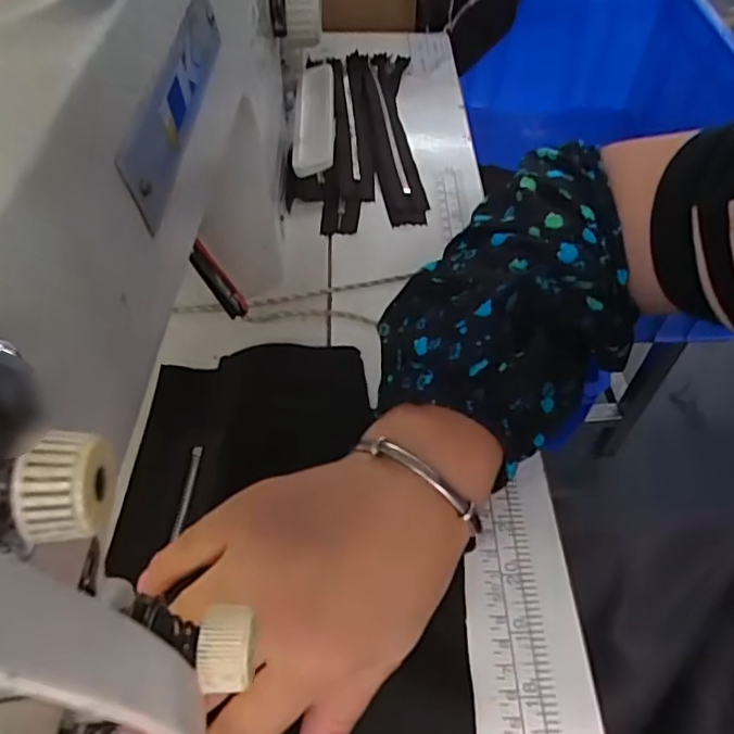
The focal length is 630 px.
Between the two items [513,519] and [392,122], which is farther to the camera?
[392,122]

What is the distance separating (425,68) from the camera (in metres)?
0.545

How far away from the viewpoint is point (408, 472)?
243mm

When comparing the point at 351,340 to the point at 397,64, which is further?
the point at 397,64

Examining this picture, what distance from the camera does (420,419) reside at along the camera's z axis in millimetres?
257

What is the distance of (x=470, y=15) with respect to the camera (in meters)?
0.597

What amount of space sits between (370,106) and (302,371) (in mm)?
243

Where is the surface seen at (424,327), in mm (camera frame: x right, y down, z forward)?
(26, -18, 282)

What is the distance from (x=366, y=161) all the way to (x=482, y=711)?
362 millimetres

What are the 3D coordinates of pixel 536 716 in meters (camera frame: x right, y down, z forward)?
(0.070, 0.143, 0.258)

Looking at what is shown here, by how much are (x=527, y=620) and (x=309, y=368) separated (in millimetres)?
172

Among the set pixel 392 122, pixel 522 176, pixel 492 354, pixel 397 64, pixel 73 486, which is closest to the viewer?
pixel 73 486

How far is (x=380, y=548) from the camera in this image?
225 mm

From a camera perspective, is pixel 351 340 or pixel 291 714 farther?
pixel 351 340

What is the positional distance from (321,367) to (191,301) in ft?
0.298

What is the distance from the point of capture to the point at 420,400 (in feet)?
0.866

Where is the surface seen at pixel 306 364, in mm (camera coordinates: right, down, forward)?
(-34, -2, 360)

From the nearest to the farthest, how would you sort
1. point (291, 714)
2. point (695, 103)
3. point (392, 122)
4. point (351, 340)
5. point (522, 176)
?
point (291, 714)
point (522, 176)
point (351, 340)
point (392, 122)
point (695, 103)

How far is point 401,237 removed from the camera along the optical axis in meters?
0.435

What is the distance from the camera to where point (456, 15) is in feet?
1.877

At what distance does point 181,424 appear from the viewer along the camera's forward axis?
1.081 feet

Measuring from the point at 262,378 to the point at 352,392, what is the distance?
0.166 feet

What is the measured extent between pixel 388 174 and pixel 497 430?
0.857 feet
